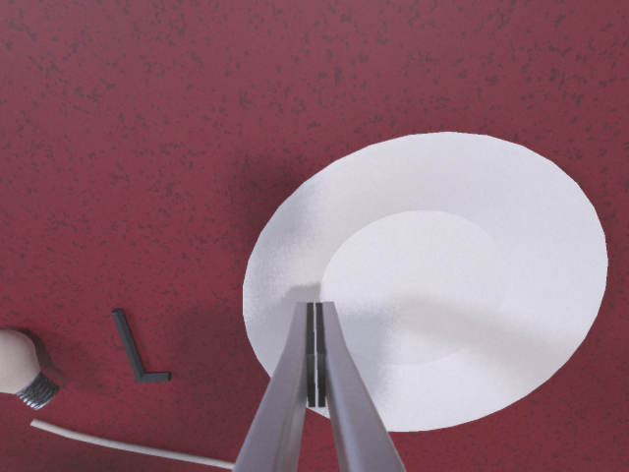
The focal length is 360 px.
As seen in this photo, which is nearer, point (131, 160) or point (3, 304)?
point (131, 160)

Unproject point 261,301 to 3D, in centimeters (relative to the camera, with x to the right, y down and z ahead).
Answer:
(-2.3, 2.9, 15.6)

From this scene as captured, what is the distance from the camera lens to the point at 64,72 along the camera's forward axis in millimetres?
131

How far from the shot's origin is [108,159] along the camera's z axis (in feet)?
0.476

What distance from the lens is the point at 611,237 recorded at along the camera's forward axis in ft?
0.521

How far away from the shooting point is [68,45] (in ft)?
0.418

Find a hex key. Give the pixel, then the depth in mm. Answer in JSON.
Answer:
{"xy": [134, 352], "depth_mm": 185}

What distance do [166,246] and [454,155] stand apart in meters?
0.127

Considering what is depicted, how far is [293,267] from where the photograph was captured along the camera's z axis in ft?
0.503

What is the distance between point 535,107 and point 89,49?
166mm

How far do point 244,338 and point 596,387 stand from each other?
197 mm

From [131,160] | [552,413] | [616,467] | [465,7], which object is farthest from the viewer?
[616,467]

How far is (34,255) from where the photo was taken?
16.5 cm

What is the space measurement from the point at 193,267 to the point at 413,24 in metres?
0.135

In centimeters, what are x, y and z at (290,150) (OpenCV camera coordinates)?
(-1.0, -3.4, 14.3)

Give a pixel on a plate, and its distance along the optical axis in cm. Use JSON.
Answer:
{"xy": [434, 272], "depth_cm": 16.2}

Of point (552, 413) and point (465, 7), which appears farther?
point (552, 413)

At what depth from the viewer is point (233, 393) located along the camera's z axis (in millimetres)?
202

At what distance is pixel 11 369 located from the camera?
6.56 inches

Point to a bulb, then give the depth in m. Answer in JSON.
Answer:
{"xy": [24, 371], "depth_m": 0.172}
